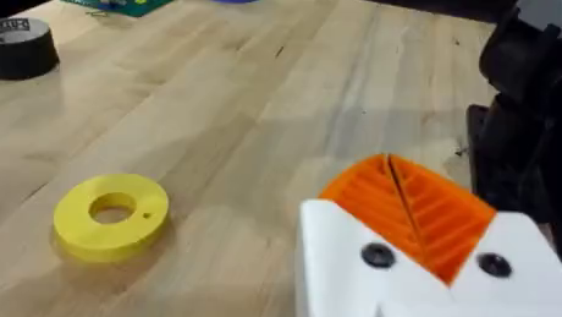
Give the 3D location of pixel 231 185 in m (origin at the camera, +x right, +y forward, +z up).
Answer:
(-0.047, 0.424, -0.025)

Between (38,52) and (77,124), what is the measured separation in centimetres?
13.5

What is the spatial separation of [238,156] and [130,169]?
0.352ft

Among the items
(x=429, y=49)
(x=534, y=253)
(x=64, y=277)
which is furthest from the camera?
(x=429, y=49)

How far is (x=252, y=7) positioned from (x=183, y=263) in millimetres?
602

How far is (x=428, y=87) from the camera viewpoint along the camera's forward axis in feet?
2.063

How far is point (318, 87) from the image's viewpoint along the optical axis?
599 millimetres

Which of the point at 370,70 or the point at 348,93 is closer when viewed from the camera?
the point at 348,93

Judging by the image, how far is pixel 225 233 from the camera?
37.5cm

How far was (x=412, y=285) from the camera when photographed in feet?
0.354

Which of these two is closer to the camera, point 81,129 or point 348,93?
point 81,129

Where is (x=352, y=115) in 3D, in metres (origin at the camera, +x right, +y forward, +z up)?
(0.088, 0.547, 0.053)

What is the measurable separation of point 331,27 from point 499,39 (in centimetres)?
42.0

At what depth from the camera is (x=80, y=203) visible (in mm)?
365

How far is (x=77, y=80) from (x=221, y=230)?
0.315 metres

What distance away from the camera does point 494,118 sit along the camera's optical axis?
437 millimetres

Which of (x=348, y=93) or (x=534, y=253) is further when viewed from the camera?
(x=348, y=93)

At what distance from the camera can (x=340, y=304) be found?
0.335 ft

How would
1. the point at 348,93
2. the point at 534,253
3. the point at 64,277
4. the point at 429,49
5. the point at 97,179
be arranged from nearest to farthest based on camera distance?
the point at 534,253 < the point at 64,277 < the point at 97,179 < the point at 348,93 < the point at 429,49

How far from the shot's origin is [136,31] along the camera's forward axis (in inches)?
27.33

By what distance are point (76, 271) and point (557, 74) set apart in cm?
41.2

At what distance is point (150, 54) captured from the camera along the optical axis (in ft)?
2.072

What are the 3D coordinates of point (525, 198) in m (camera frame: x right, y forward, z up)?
(0.231, 0.422, -0.038)
